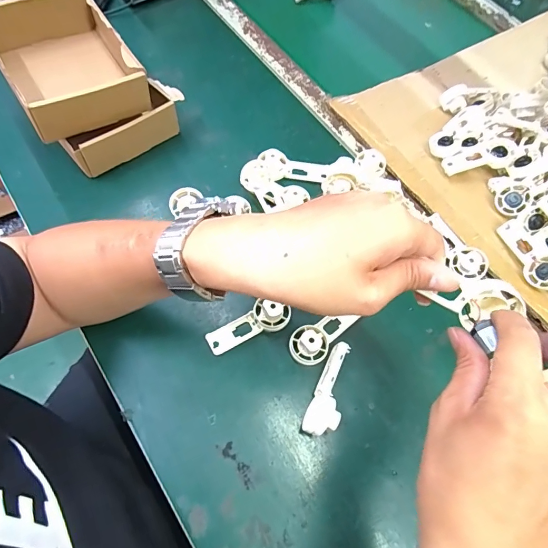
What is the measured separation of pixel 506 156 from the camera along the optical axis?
0.510 m

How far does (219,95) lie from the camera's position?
56.6 cm

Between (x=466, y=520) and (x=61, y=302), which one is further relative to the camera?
(x=61, y=302)

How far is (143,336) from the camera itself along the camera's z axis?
16.15 inches

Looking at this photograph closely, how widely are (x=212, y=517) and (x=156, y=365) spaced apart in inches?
5.81

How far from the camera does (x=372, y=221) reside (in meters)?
0.226

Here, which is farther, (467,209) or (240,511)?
(467,209)

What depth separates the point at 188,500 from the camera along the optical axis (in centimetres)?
35.0

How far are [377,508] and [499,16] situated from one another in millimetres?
858

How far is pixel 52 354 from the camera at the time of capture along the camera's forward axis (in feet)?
3.492

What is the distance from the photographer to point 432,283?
0.247 metres

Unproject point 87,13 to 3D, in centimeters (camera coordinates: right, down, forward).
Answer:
(-23.8, -33.2, 50.2)

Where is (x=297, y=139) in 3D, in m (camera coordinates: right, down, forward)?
(0.033, -0.188, 0.547)

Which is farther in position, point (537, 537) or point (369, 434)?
point (369, 434)

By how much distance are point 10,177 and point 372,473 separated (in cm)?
52.6

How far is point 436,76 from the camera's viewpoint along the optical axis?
0.632m

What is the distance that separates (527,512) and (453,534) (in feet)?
0.119

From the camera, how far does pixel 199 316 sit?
423mm

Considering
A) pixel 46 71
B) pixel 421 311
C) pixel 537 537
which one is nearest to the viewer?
pixel 537 537

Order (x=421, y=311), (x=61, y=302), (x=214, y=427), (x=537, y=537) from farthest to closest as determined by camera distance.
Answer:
(x=421, y=311) → (x=214, y=427) → (x=61, y=302) → (x=537, y=537)

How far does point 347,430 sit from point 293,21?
2.243ft

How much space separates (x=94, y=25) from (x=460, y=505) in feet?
2.097

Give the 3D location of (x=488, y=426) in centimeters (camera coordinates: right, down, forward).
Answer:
(10.7, 7.6, 19.6)
